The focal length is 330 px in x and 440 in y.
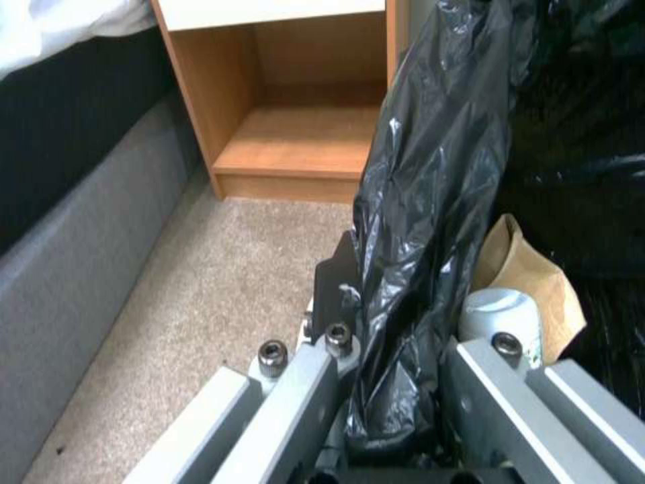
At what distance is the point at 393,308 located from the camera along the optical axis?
98 mm

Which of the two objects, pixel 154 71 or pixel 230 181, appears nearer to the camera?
pixel 154 71

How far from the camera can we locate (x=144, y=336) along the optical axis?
21.45 inches

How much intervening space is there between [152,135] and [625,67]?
0.687 metres

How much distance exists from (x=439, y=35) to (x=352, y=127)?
0.617 meters

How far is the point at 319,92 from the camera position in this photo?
2.704ft

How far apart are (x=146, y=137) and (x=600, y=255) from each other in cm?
68.3

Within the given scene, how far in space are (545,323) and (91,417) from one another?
0.571m

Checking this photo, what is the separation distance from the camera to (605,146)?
20.2 centimetres

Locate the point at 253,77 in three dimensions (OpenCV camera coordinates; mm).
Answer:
(-170, -318, 820)

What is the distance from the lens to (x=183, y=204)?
742 mm

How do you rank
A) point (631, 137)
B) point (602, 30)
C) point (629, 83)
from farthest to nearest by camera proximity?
point (631, 137) > point (629, 83) > point (602, 30)

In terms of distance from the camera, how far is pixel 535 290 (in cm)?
24.8

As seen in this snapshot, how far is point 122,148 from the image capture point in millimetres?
559

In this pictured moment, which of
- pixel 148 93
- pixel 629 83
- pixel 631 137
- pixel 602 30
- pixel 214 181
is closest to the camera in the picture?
pixel 602 30

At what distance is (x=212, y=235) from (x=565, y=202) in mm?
589

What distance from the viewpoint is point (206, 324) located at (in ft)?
1.775

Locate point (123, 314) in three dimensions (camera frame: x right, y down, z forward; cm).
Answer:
(-35.5, 9.1, 58.3)

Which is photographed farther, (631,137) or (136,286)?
(136,286)

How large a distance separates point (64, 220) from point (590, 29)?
1.881 feet

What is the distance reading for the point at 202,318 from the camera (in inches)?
21.65

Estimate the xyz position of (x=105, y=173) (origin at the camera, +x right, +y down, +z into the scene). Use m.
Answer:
(-0.347, -0.089, 0.523)

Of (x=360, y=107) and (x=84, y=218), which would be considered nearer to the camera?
(x=84, y=218)
